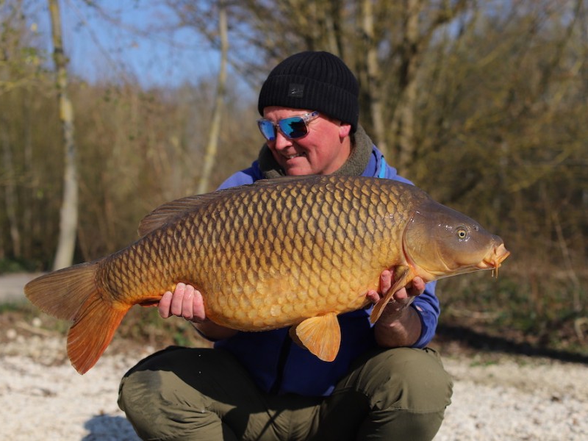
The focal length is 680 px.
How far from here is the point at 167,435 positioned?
1859 mm

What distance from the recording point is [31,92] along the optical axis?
426 inches

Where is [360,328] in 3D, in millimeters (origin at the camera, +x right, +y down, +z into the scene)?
(199, 323, 2040)

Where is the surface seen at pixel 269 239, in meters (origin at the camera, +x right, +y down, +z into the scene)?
(-0.06, 0.04, 1.62)

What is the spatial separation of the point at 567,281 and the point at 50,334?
3943 mm

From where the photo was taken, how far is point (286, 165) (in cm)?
208

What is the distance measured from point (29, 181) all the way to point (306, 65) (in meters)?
9.94

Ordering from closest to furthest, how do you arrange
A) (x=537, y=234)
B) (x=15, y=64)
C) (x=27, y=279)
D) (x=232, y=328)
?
(x=232, y=328), (x=15, y=64), (x=537, y=234), (x=27, y=279)

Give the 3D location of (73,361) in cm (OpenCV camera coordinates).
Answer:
(-57, 36, 174)

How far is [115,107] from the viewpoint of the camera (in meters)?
6.48

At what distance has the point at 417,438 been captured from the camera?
5.96ft

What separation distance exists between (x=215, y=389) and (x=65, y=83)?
4.07 m

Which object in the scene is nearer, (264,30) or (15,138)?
(264,30)

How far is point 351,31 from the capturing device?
6446 millimetres

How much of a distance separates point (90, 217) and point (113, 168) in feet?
2.67

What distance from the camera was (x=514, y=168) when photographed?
6.16 m

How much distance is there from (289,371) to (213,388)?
0.23 metres

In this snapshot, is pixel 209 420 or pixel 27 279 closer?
pixel 209 420

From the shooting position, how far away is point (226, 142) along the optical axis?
6.93 m

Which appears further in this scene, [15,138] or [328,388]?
[15,138]

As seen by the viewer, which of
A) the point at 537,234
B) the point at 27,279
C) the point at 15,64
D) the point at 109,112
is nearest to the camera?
the point at 15,64

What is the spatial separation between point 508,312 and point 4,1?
14.8ft

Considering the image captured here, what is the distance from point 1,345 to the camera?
447 cm
